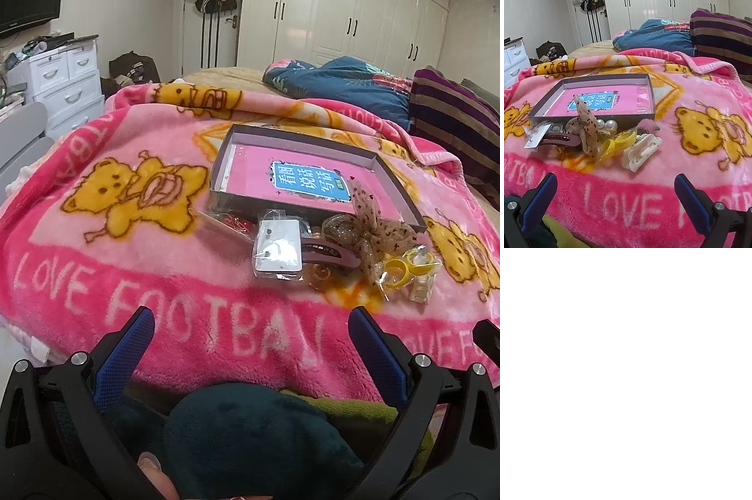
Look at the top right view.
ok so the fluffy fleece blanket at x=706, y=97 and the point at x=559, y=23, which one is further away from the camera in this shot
The point at x=559, y=23 is further.

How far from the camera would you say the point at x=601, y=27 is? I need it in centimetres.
Roughly 269.3 cm from the viewpoint.

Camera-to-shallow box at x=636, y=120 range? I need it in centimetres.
Depth: 28.2 cm.

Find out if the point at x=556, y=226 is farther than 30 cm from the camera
no

